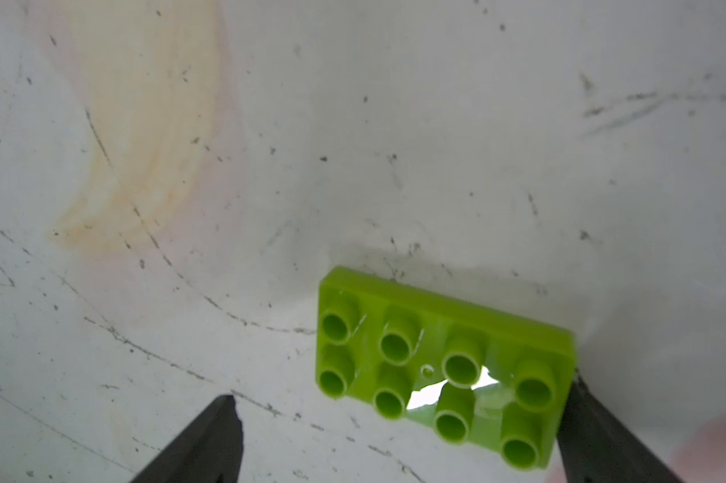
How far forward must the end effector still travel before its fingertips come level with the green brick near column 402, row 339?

0.009 m

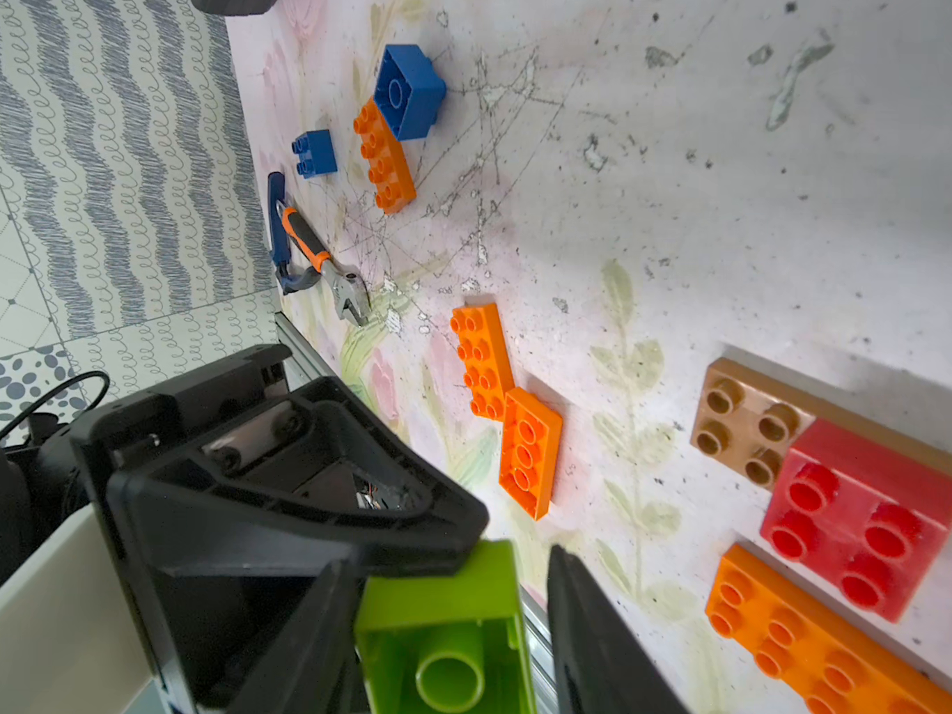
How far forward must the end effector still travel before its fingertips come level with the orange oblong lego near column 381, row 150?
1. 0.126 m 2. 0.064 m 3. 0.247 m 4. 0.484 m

3.

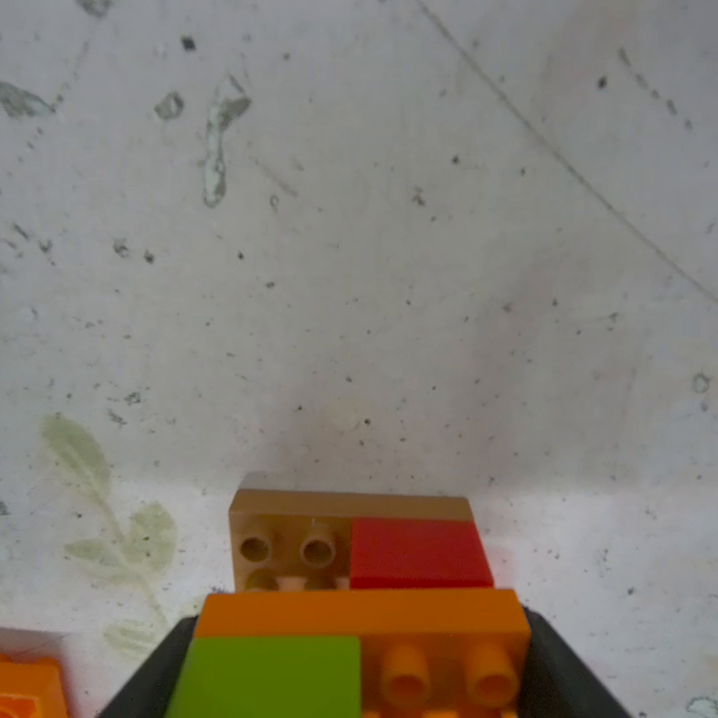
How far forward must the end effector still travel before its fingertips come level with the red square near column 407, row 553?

0.015 m

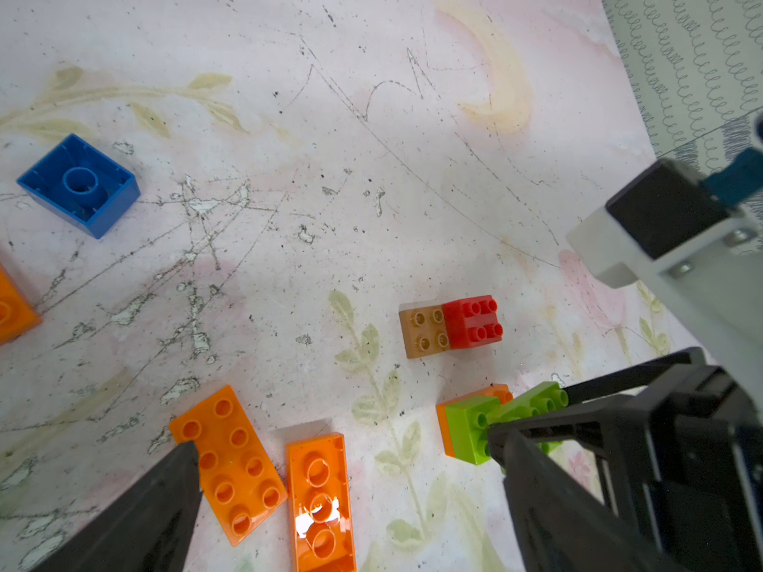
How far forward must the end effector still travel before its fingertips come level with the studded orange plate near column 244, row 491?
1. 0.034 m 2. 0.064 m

1.

